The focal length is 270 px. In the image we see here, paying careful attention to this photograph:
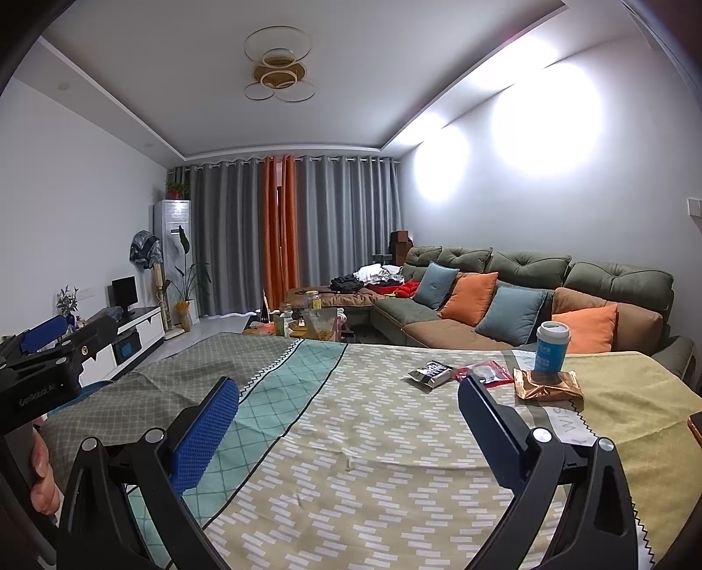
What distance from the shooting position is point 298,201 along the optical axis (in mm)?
3540

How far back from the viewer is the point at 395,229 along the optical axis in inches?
151.89

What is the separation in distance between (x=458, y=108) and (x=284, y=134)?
2.054 m

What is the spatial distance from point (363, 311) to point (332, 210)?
6.007 ft

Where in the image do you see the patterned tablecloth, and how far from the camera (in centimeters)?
[359, 430], 25.6 centimeters

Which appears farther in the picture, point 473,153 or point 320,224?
point 320,224

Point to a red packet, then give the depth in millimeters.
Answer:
[485,372], 345 millimeters

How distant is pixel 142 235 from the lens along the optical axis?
2436 mm

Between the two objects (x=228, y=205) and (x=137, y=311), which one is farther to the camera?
(x=228, y=205)

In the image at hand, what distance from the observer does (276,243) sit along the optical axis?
3545mm

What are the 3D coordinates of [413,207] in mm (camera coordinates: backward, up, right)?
(-3460, 1292, 906)

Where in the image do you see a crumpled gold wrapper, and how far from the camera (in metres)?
(548, 386), 0.263 metres

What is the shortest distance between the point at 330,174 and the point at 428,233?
1.621 meters

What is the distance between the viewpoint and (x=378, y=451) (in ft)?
0.733

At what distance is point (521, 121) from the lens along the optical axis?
1412 millimetres

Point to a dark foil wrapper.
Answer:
(431,372)

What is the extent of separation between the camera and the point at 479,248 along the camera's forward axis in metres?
2.013

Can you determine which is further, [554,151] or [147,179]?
[147,179]

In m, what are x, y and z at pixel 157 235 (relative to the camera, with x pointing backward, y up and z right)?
(-2.774, 0.862, -2.446)

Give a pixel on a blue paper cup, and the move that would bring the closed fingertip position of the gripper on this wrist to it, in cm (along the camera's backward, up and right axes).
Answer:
(551, 347), offset (-17.4, -2.9, 29.4)

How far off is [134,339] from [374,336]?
86.23 inches

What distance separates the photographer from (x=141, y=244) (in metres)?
2.393
